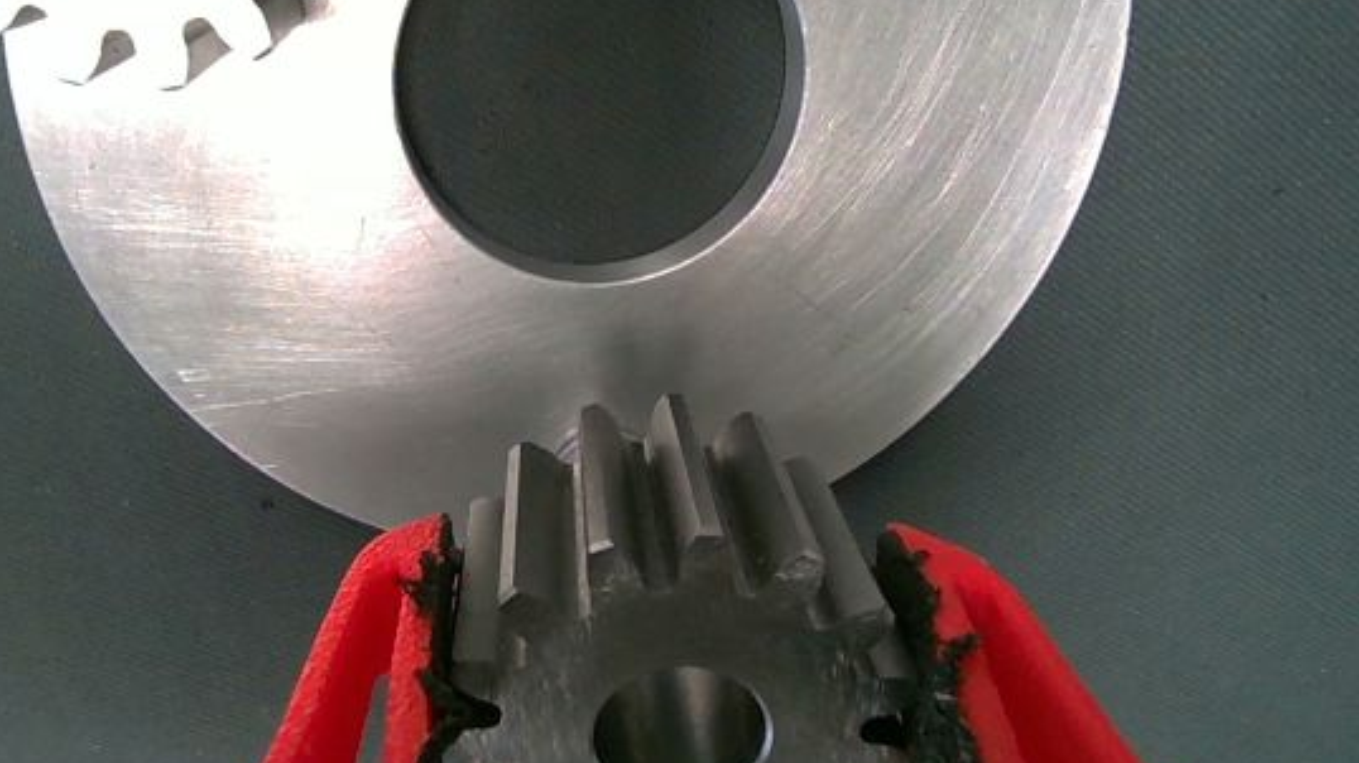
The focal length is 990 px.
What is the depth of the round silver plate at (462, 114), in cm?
12.5
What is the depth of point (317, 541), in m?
0.148
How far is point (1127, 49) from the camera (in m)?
0.135
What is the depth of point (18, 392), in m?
0.132
